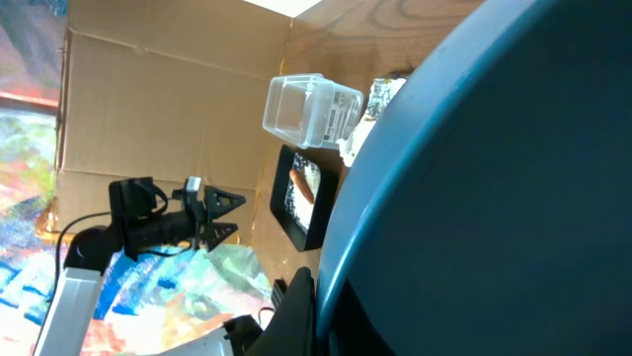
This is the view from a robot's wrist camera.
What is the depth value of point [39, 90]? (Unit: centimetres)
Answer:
86.0 centimetres or so.
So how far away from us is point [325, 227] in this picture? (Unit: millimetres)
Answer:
Approximately 644 millimetres.
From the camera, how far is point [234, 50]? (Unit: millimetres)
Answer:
Around 1014 millimetres.
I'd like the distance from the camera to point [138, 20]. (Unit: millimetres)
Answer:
Around 894 millimetres.
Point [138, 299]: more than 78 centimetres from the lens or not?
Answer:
Yes
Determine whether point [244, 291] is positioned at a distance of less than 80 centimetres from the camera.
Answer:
No
